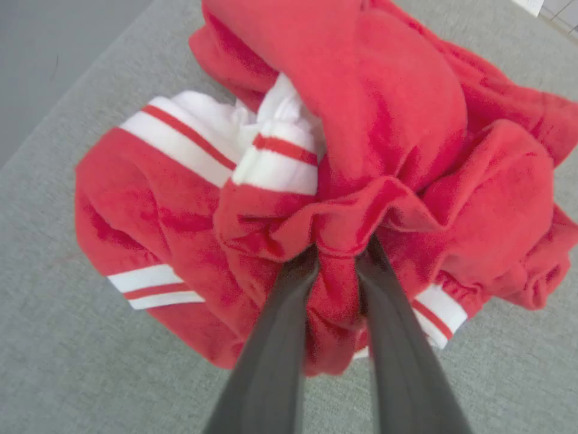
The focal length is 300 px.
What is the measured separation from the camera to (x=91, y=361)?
0.14 meters

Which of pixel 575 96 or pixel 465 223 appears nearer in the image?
pixel 465 223

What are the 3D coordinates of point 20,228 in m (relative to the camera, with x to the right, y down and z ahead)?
(-0.133, 0.005, 0.157)

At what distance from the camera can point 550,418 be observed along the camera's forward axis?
12.0cm

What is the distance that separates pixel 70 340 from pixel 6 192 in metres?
0.09

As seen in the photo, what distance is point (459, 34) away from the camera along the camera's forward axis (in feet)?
0.52

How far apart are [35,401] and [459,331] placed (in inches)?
7.61

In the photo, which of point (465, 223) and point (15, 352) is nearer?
point (465, 223)

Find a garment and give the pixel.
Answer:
(398, 120)

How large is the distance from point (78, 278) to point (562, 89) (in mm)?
283

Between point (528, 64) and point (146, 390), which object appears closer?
point (146, 390)

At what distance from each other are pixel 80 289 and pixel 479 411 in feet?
0.63

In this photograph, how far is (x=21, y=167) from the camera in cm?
16.6

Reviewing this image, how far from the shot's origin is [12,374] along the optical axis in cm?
14.2

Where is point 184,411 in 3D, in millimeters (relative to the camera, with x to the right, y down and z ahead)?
(-44, 83, 132)

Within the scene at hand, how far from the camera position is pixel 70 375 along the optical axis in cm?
13.9

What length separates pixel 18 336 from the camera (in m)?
0.14

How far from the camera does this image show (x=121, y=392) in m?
0.14
